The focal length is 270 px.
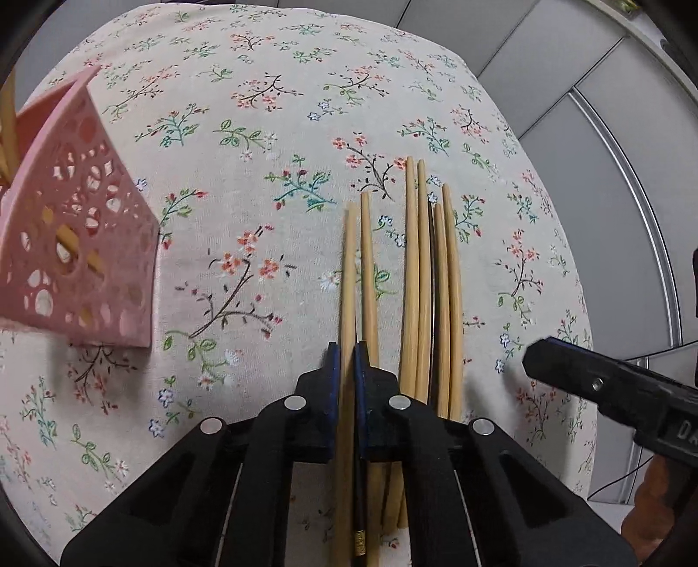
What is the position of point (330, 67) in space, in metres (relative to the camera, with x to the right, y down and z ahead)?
(-0.017, -0.206, 0.191)

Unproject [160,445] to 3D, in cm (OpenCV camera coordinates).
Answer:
(-9.2, 7.8, 9.0)

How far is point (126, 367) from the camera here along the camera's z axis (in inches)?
3.76

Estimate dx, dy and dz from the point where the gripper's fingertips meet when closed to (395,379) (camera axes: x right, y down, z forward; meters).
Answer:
(0.017, 0.000, -0.035)

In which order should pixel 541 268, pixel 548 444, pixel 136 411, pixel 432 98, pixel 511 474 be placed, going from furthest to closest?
pixel 432 98 > pixel 541 268 > pixel 548 444 > pixel 136 411 > pixel 511 474

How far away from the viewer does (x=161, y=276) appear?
0.114 meters

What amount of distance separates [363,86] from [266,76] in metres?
0.086

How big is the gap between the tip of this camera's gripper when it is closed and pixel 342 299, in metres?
0.028

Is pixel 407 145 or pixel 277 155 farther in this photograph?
pixel 407 145

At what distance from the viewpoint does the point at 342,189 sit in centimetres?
15.6

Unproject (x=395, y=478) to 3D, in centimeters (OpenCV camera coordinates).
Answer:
(2.4, 10.0, 11.2)

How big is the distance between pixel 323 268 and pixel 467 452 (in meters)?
0.107

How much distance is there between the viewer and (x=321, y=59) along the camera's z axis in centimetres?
19.2

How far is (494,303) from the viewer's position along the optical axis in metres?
0.163

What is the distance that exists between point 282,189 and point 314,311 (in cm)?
7.2

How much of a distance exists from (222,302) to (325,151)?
0.114 meters

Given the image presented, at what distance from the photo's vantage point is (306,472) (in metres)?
0.106

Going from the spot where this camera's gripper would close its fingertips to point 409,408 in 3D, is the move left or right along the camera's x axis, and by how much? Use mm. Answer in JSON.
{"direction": "right", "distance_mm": 19}

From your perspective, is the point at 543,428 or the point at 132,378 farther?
the point at 543,428

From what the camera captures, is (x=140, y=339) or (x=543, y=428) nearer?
(x=140, y=339)

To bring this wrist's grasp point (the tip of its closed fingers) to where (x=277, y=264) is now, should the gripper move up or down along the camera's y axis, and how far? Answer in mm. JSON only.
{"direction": "up", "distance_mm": 46}

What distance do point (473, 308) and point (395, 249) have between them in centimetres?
6.3

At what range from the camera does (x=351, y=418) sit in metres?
0.117

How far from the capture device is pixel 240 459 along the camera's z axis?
0.064 metres

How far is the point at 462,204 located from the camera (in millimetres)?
182

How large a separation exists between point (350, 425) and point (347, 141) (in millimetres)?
175

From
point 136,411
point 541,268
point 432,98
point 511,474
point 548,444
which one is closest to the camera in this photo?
point 511,474
